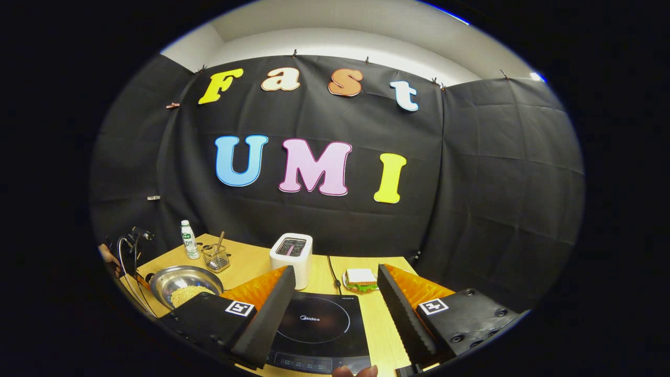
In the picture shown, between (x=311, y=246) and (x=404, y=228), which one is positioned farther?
(x=404, y=228)

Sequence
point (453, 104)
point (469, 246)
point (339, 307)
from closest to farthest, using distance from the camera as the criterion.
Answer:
point (339, 307)
point (469, 246)
point (453, 104)

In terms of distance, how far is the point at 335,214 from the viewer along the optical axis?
2.982ft

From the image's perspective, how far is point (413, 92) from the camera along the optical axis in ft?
2.98

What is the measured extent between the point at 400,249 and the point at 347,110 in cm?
102.0

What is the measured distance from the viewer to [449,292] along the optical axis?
0.07 meters

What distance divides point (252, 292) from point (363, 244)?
3.015 feet

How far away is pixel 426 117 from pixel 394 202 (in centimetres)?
71.0

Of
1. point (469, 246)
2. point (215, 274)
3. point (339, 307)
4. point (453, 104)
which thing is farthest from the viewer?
point (453, 104)

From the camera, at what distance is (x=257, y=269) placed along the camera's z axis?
1.906 feet

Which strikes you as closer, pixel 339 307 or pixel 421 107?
pixel 339 307

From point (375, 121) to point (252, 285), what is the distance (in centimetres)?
101.9

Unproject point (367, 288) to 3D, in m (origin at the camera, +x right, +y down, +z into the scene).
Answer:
(0.110, 0.364, 0.475)

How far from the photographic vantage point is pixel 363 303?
1.384 ft

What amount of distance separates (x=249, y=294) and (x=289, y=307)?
39.2 centimetres

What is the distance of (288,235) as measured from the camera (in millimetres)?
645

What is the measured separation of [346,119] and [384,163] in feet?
1.17

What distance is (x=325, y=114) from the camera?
2.841 feet

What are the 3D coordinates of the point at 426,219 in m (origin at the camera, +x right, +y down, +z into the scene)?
(0.592, 0.194, 0.963)

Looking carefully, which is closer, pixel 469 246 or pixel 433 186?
pixel 469 246

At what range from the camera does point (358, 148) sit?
0.90 m

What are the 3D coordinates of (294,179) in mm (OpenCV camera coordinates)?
(-213, -80, 881)

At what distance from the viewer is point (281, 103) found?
2.737ft
